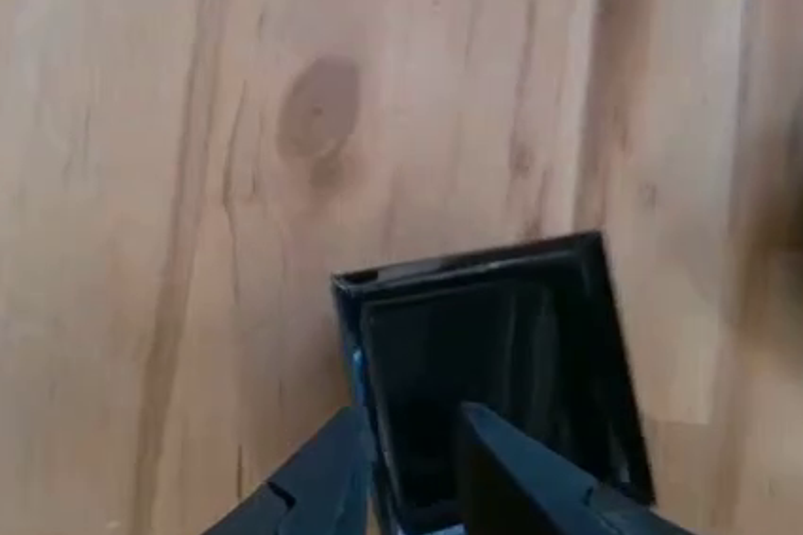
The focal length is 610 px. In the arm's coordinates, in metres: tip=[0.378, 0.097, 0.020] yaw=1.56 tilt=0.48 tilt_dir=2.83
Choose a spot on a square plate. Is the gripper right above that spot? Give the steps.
Square plate: at (499, 382)
Spot straight below the gripper: (395, 422)
Offset right in the image ≈ 0.023 m
Offset up in the image ≈ 0.008 m
Image right, in the arm's axes = (cos(yaw), sin(yaw)) = (cos(1.56), sin(1.56)) = (0.011, 1.000)
Image up, in the arm's axes = (-sin(yaw), cos(yaw)) = (-1.000, 0.011)
Move = offset right × image right + offset up × image up = 0.023 × (0.011, 1.000) + 0.008 × (-1.000, 0.011) = (-0.008, 0.023) m
Goal = tip + move = (0.378, 0.097) + (-0.008, 0.023) = (0.370, 0.120) m
Distance to move = √((-0.008)² + 0.023²) = 0.024 m
Lined up (within 0.02 m)? 0.024 ≥ 0.02, so no
